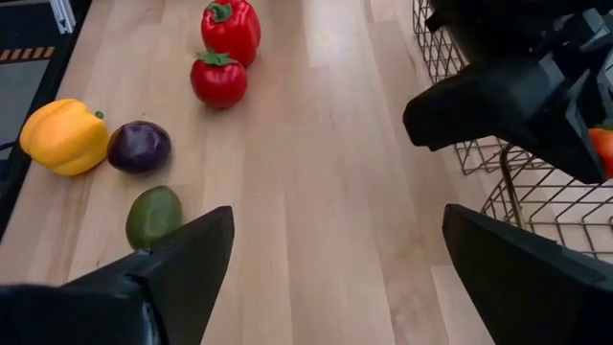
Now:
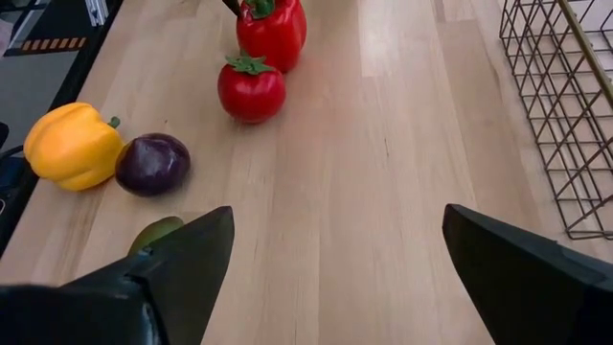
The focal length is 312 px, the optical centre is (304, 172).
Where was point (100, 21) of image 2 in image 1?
[68, 29]
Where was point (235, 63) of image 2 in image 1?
[204, 58]
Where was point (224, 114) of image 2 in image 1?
[196, 102]
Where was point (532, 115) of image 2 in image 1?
hidden
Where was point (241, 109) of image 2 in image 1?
[212, 96]
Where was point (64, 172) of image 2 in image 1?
[61, 157]
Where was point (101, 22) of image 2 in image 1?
[69, 30]
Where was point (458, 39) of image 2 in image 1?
[383, 35]
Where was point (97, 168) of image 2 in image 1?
[89, 153]
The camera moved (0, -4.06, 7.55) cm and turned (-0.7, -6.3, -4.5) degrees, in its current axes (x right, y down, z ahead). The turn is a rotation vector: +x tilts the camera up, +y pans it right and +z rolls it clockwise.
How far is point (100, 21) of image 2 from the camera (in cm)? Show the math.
In image 1: (68, 29)
Lens distortion: small
Without the rotation = (68, 29) rotated by (0.7, 6.3, 4.5) degrees = (128, 19)
Disparity in x = 128 - 100 = 28 px
Pixels from centre = 128 - 304 = -176 px
Depth = (focal length * move right - pixels from centre * move ahead) / disparity = (312 * 0 - (-176) * 7.55) / 28 = (0 - (-1328.8)) / 28 = 1328.8 / 28 = 47.5 cm
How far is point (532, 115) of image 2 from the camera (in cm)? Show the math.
In image 1: hidden, so can't triangulate
Depth ~ 31.4 cm
